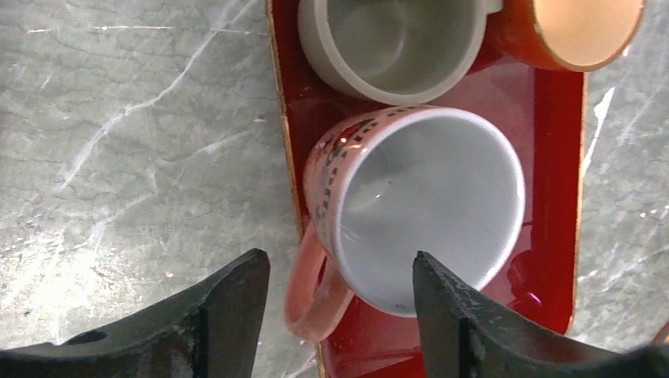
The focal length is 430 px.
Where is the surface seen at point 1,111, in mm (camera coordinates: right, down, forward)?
(-129, -30, 174)

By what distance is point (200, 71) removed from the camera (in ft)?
0.630

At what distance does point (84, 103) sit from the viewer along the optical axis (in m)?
0.182

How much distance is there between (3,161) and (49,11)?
62mm

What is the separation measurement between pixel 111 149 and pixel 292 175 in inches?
3.03

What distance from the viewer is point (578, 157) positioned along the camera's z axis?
0.239m

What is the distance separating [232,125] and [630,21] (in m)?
0.182

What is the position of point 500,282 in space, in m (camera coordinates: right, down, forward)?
(0.104, 0.059, 0.263)

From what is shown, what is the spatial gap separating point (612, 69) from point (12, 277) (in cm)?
33.4

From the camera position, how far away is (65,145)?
0.183 m

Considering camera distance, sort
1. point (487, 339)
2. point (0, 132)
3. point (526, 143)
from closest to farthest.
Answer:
point (487, 339) → point (0, 132) → point (526, 143)

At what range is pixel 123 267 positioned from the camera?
19.9cm

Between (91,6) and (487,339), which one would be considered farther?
(91,6)

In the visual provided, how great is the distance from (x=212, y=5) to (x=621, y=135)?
0.840 feet

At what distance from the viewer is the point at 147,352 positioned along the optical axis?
6.7cm

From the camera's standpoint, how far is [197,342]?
3.37 inches

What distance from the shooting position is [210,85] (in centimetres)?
19.4

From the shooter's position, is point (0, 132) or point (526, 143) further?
point (526, 143)

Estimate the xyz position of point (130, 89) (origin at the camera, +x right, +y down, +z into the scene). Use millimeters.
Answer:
(-85, -41, 186)

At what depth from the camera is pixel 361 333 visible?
0.791 ft

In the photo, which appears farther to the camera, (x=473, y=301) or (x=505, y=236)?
(x=505, y=236)

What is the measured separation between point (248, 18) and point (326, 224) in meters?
0.111

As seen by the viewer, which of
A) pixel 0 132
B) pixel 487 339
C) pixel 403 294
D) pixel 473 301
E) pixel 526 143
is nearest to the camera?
pixel 487 339
